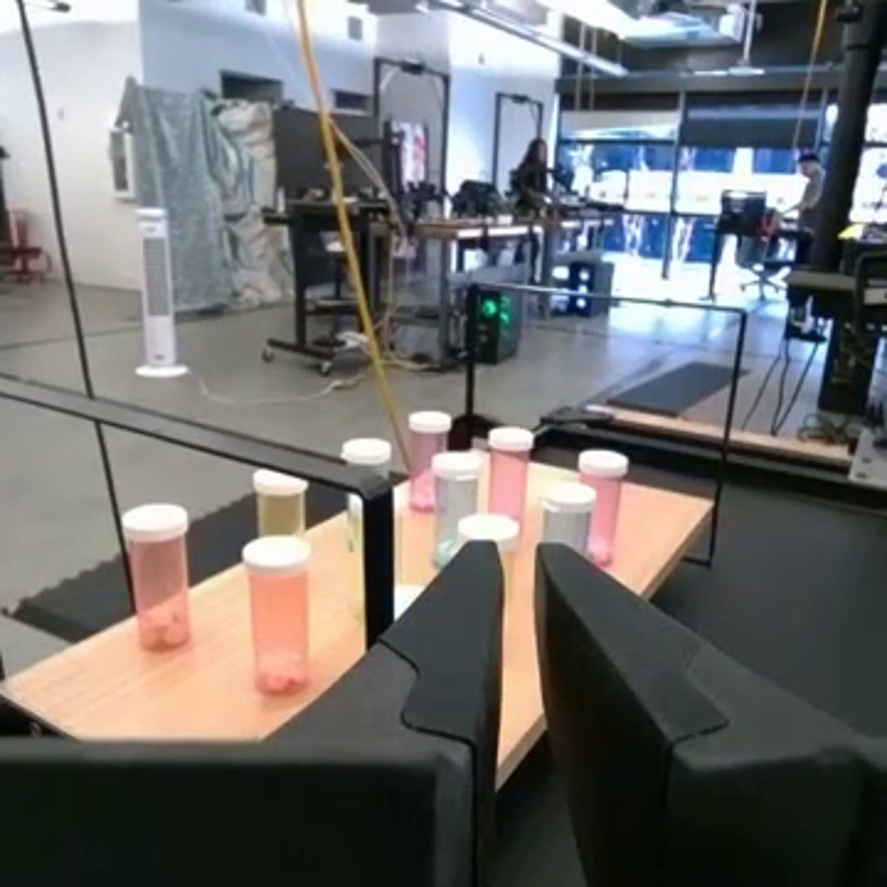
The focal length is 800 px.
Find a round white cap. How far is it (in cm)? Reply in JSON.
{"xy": [156, 521], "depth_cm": 34.3}
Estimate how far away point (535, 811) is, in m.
0.318
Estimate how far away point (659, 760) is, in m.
0.061
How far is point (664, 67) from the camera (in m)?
4.779
